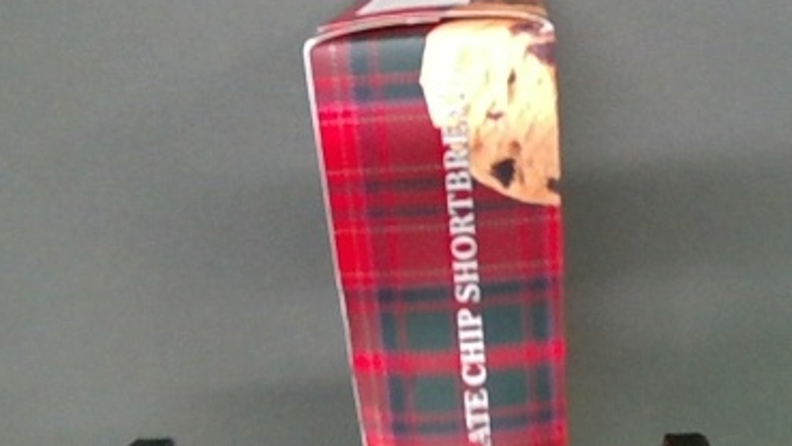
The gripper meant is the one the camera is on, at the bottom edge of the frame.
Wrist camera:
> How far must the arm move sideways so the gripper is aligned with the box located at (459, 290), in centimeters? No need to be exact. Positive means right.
+1
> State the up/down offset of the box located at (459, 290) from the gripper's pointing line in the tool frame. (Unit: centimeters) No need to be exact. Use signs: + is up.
+3
